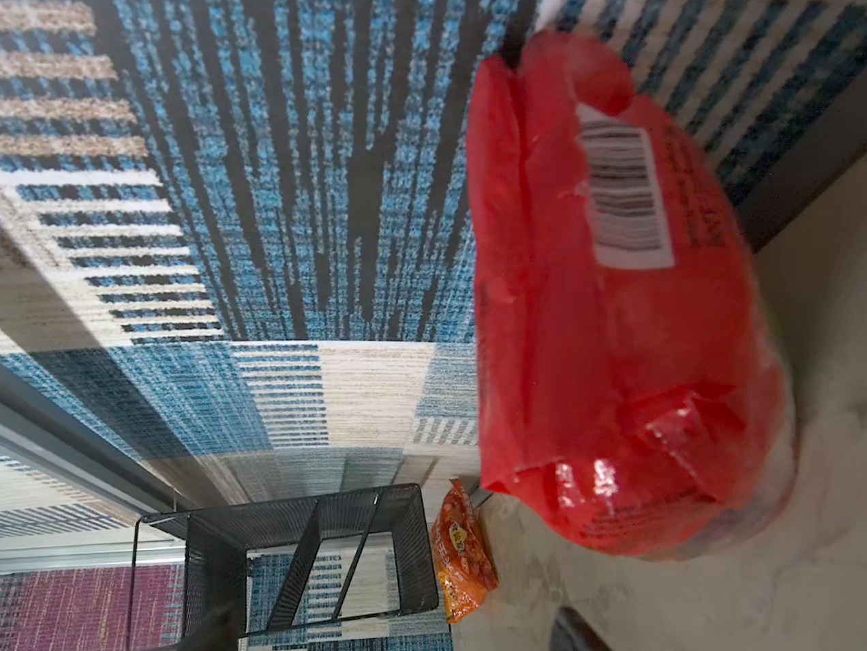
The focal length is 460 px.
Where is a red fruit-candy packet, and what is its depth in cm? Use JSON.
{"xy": [636, 400], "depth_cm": 9.8}
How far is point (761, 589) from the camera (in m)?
0.188
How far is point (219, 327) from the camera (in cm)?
29.9
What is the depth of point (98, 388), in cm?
35.1
